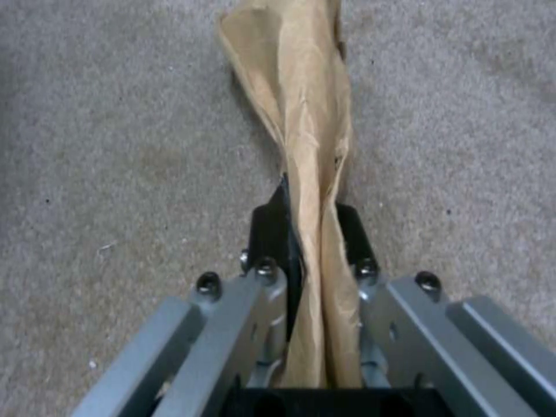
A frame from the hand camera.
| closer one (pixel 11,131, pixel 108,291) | pixel 108,291 |
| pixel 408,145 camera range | 16 cm |
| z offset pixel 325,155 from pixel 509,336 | 4 cm |
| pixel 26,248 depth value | 14 cm |
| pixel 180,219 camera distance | 15 cm |
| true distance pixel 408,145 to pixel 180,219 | 13 cm |
